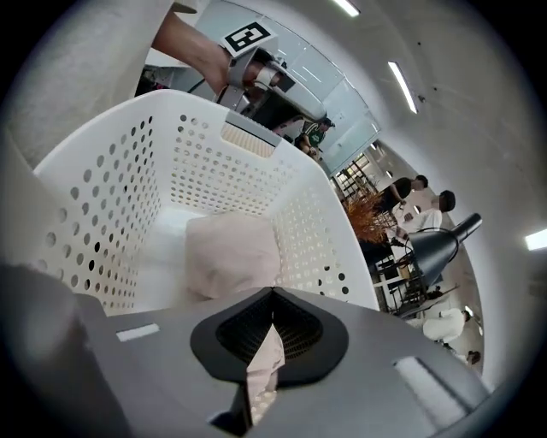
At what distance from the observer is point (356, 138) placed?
9.928 feet

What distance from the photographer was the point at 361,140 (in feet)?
10.121

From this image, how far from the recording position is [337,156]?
3629 millimetres

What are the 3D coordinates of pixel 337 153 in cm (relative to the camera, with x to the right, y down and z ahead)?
(199.5, -207.8, 354.6)

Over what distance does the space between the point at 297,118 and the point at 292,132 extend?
344.5 centimetres

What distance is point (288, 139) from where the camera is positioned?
2.960 metres

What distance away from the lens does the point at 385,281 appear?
1690mm

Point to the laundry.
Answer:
(231, 251)

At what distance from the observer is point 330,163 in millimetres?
3888

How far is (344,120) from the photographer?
2611mm

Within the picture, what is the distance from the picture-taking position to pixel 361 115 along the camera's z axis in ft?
8.001

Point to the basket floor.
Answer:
(161, 264)

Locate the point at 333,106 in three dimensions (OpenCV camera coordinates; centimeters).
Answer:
(144.7, -272.2, 233.8)
